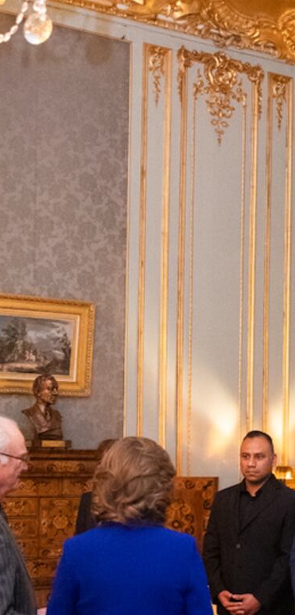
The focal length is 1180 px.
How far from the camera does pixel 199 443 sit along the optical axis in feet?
27.1

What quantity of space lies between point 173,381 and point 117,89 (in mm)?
2013

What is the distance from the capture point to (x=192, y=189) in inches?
333

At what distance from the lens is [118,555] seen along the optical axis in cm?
280

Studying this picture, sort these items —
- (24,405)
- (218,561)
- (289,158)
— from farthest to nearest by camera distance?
1. (289,158)
2. (24,405)
3. (218,561)

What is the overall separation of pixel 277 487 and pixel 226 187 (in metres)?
3.65

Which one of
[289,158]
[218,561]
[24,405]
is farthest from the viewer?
[289,158]

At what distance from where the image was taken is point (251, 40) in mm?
8767

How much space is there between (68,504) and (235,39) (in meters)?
3.70

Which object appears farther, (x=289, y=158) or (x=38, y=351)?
(x=289, y=158)

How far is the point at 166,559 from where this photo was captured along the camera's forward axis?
2805 mm

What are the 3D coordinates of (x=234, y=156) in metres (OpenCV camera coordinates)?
(0.63, -1.08, 8.67)

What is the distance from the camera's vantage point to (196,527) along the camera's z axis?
7.66m

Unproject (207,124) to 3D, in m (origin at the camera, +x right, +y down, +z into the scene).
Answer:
(0.43, -1.29, 8.59)

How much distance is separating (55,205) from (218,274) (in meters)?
1.38

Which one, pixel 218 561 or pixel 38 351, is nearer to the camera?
pixel 218 561

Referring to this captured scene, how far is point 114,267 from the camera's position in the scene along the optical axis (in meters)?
8.00

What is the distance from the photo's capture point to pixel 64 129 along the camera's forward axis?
7.88m

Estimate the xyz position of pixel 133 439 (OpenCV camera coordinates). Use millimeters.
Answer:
(-34, 330, 2934)

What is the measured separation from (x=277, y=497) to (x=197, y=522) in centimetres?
246

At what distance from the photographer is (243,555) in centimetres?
527

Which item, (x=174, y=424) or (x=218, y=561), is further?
(x=174, y=424)

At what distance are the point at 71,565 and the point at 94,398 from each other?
16.3 ft
